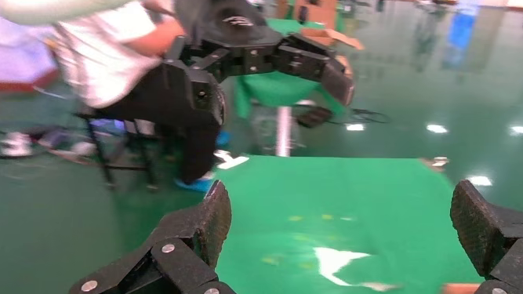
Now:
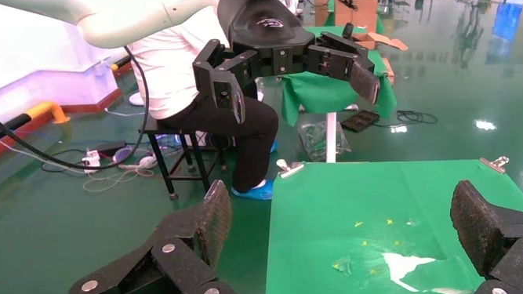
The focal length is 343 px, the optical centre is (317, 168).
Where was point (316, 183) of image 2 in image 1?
[258, 176]
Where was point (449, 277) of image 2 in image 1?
[378, 272]
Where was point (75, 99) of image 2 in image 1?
[3, 76]
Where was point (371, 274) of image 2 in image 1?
[302, 268]
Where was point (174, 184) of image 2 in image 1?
[114, 173]
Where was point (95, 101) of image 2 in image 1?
[26, 79]
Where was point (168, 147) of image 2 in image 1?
[109, 133]
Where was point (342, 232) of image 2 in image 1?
[277, 226]
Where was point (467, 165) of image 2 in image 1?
[406, 164]
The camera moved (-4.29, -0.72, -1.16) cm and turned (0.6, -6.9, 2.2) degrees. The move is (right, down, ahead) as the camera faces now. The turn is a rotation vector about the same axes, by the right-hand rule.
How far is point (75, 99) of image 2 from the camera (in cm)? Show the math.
Same point in image 1: (3, 76)
Lens distortion: small
With the camera's turn undone = (3, 76) rotated by (-0.6, 6.9, -2.2) degrees = (70, 98)
Shift in x = 70 - 75 = -5 px, too small to triangulate
Depth ~ 252.5 cm
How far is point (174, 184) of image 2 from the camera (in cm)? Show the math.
Same point in image 1: (114, 173)
Lens distortion: small
With the camera's turn undone = (114, 173) rotated by (-0.6, 6.9, -2.2) degrees = (167, 183)
Shift in x = 167 - 174 = -7 px, too small to triangulate
Depth ~ 189.1 cm
